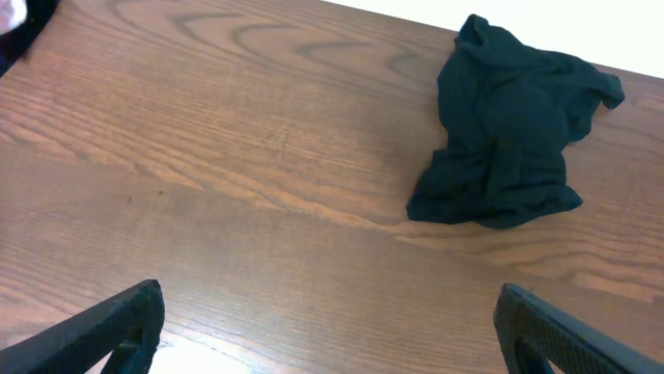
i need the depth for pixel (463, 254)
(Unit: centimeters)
41.8 cm
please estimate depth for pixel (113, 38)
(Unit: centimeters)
50.0 cm
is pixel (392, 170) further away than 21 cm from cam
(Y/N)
Y
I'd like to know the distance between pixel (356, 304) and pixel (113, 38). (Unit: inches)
20.3 in
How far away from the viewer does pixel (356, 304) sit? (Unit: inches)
15.5 in
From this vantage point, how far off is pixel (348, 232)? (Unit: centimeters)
42.2 cm
